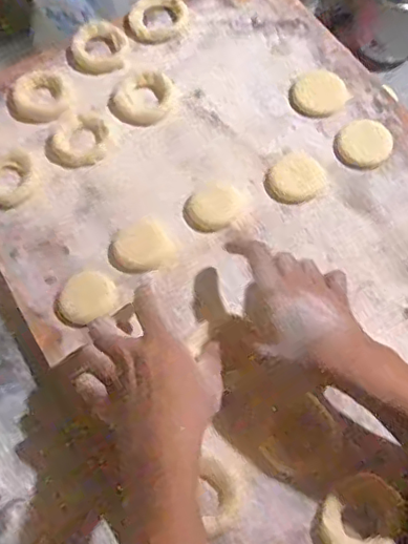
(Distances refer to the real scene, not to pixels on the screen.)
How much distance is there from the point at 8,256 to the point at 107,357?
17.8 centimetres

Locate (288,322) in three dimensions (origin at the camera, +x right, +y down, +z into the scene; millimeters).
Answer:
(67, 39, 463)

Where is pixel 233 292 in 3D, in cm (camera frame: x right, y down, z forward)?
(2.8, 1.8, 54.4)

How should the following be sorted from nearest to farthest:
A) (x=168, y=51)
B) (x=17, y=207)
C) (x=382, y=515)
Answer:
1. (x=382, y=515)
2. (x=17, y=207)
3. (x=168, y=51)

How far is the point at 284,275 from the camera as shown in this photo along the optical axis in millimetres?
488

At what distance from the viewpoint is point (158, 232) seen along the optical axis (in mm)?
573

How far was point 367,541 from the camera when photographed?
453 mm

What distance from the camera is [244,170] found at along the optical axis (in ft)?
1.949

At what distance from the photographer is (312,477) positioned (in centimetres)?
47.8

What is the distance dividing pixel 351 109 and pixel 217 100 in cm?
14.2

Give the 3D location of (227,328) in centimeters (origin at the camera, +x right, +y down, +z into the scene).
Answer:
(2.1, 4.8, 52.4)

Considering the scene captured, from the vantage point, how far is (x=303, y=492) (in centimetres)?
47.5

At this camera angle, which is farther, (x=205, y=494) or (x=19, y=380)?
(x=19, y=380)

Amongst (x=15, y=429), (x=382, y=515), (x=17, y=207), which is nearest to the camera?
(x=382, y=515)

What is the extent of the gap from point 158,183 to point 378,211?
0.716 feet

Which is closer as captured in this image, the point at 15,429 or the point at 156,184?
the point at 15,429

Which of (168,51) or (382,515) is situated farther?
(168,51)

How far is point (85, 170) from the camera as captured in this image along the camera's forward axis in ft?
1.975

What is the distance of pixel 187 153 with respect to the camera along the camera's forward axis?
0.605 m

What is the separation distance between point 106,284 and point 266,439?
20.0 centimetres

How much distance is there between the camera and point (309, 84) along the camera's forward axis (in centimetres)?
62.0

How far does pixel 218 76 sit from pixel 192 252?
0.208m

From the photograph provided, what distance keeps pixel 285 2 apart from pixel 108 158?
28.2cm
